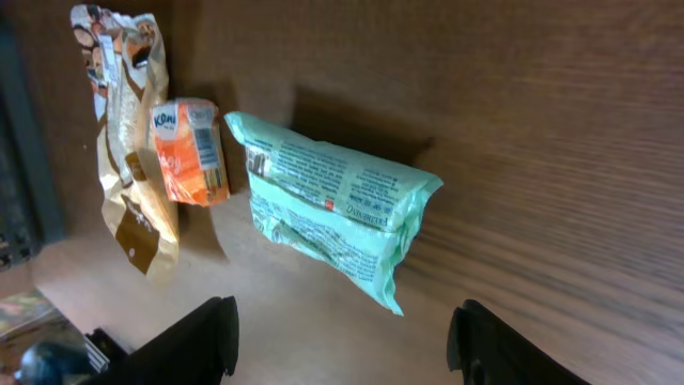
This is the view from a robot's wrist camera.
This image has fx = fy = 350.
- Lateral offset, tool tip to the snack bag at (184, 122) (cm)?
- Approximately 10.8 centimeters to the left.
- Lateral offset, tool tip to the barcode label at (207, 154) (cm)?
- Approximately 9.4 centimeters to the left.
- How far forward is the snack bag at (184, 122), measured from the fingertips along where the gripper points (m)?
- 0.164 meters in the pointing direction.
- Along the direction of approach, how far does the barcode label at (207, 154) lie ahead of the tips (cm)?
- 16.2 centimeters in the pointing direction.
